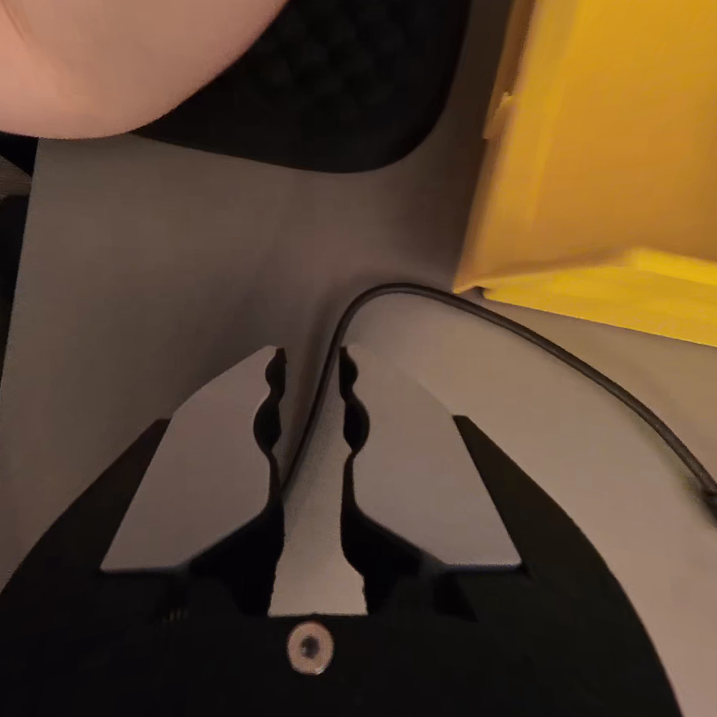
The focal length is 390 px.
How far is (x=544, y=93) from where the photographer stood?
139mm

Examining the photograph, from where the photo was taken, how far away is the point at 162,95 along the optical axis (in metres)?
0.135

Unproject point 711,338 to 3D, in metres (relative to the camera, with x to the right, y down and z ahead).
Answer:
(0.135, -0.007, 0.168)

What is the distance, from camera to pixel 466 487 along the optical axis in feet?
0.260

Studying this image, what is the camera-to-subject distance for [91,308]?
0.585ft

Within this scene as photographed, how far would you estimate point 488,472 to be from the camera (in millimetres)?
83

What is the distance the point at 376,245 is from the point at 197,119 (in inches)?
3.81

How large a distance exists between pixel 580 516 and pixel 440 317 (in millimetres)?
108

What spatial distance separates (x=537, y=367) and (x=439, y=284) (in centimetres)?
5.7

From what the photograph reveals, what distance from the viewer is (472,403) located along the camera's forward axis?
0.184 m

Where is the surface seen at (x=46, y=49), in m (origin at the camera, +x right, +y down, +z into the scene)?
(-0.096, -0.095, 0.115)

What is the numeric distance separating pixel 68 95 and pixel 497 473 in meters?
0.176

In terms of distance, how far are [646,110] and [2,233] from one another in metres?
0.440

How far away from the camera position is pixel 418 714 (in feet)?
0.145

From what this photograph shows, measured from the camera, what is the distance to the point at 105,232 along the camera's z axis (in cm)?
18.0

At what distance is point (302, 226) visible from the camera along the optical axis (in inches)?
7.26

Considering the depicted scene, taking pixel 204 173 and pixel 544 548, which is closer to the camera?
pixel 544 548

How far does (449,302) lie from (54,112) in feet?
0.546

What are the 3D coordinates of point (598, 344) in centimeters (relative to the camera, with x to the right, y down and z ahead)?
(10.5, -0.6, 18.7)
